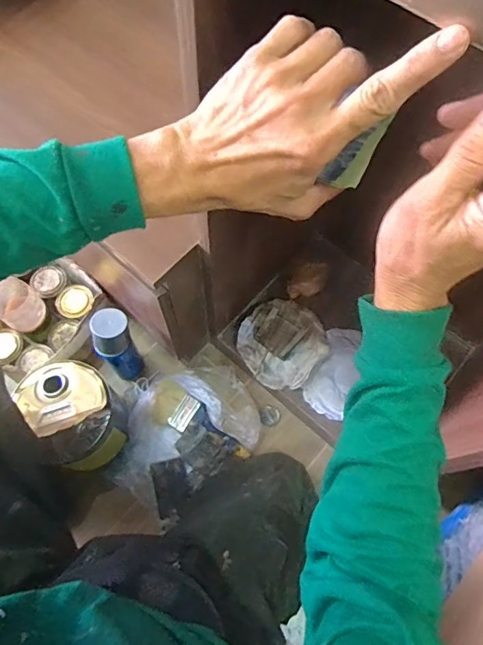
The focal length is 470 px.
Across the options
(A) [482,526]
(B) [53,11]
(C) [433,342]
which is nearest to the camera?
(C) [433,342]

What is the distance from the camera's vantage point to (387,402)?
0.318 m

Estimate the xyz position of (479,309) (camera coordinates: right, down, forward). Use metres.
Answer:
(0.483, -0.027, 0.959)

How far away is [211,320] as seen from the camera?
92.2cm

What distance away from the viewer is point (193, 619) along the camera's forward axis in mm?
507

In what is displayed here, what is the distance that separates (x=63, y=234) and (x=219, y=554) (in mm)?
499

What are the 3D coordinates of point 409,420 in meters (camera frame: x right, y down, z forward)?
(0.111, 0.065, 0.313)

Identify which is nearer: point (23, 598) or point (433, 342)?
point (433, 342)

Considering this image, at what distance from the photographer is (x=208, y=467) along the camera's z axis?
35.82 inches

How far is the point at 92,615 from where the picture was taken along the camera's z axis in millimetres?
442

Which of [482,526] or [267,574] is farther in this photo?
[482,526]

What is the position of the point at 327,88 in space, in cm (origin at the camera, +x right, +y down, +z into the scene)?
(4.9, -13.5, 27.2)

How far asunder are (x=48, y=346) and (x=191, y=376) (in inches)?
11.85

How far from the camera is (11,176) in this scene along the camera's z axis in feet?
0.939

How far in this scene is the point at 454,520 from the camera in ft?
2.557

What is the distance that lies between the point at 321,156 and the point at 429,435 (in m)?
0.198

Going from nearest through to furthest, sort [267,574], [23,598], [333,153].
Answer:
[333,153] < [23,598] < [267,574]

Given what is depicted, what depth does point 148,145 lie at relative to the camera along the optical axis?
29.7 cm

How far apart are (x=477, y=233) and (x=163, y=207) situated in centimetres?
18.5

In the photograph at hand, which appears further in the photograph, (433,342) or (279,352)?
(279,352)

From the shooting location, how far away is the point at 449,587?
0.740 metres

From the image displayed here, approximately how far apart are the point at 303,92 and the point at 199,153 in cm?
7.1

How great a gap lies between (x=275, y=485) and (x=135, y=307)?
407mm
